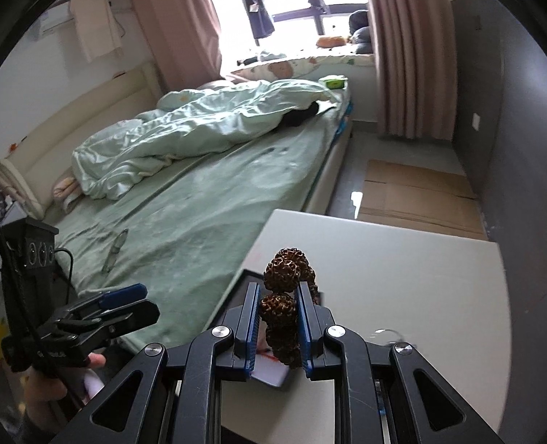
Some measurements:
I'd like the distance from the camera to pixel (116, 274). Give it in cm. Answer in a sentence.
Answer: Along the camera's viewing axis, pixel (116, 274) is 40.3cm out.
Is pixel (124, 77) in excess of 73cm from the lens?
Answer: yes
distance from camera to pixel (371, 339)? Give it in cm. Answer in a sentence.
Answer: The distance between the lens and pixel (371, 339) is 22.3cm.
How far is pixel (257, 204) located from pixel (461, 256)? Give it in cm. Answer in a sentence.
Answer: The 3D distance between pixel (257, 204) and pixel (461, 256) comes to 39.8cm.
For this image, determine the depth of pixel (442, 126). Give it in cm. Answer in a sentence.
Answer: Looking through the camera, pixel (442, 126) is about 115.5cm away.
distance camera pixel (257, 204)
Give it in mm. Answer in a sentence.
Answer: From where the picture was taken, pixel (257, 204) is about 463mm away.
